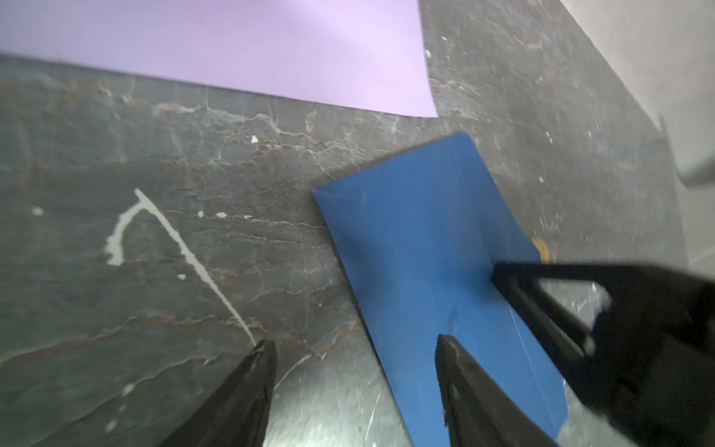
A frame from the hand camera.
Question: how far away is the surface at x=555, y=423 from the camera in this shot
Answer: 7 in

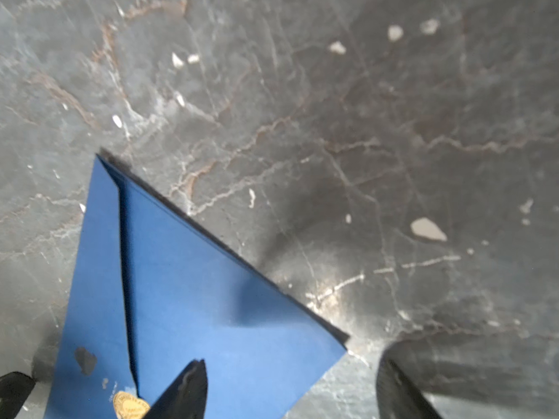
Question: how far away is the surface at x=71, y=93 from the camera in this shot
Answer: 4 in

